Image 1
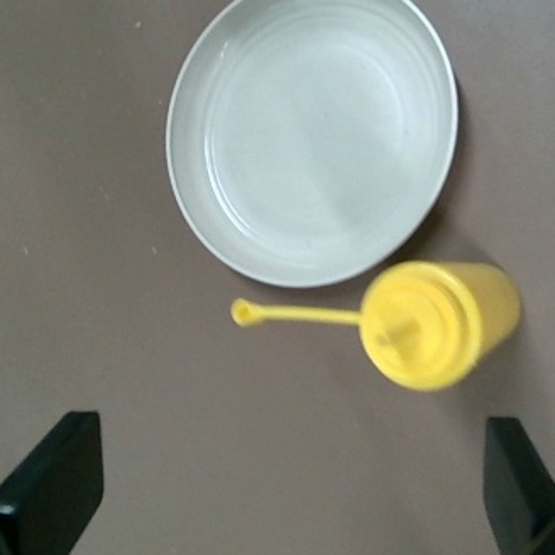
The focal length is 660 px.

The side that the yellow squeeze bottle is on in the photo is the right.
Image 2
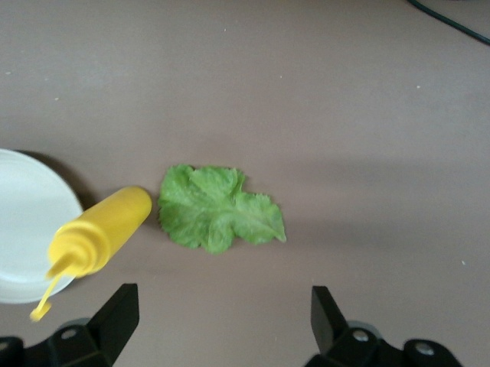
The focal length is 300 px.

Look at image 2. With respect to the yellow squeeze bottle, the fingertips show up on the right side of the frame.
